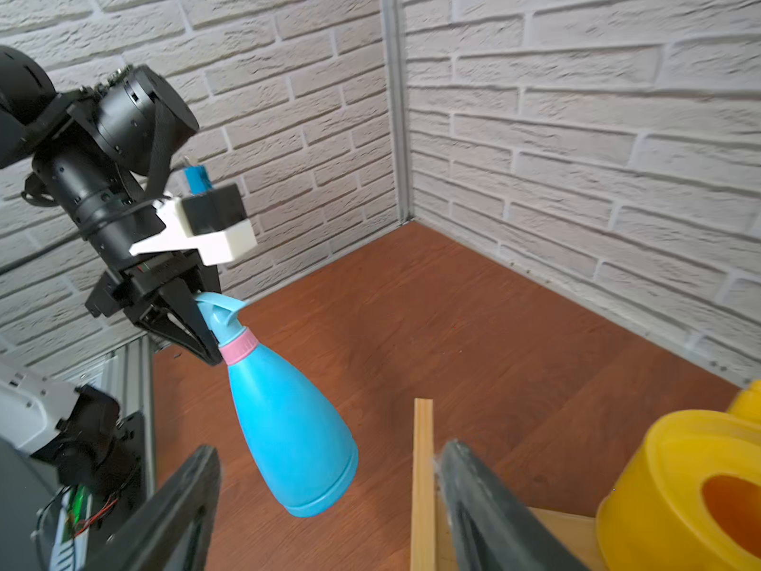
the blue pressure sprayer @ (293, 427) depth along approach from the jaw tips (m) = 0.12
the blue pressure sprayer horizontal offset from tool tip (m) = 0.03 to the left
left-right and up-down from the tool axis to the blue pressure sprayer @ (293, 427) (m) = 0.03 to the left / 0.13 down
